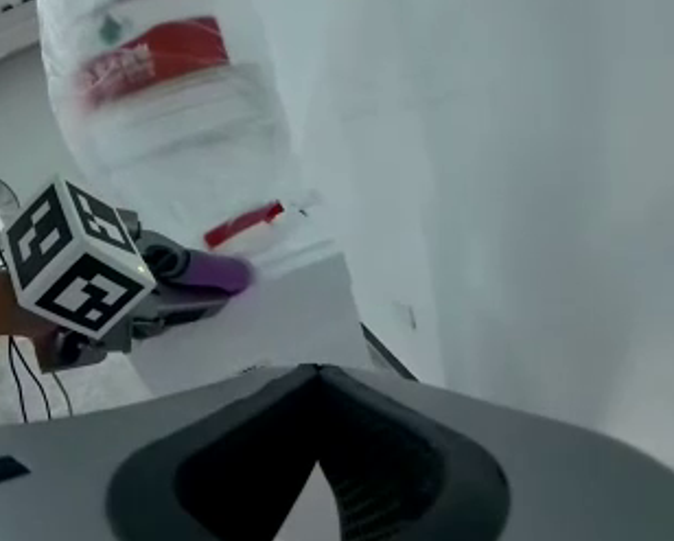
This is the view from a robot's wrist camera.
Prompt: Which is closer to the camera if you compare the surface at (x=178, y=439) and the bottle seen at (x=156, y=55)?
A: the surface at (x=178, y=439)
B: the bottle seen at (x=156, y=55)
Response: A

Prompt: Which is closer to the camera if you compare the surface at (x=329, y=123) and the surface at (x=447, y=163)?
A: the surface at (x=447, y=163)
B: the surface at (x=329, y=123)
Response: A

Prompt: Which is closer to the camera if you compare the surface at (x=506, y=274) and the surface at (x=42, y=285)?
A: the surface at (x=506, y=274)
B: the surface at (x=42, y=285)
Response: B

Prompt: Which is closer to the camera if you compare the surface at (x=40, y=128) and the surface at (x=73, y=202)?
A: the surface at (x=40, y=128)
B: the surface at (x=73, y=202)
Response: B

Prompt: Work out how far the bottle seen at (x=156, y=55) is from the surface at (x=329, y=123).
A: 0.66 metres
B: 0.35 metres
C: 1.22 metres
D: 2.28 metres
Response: A

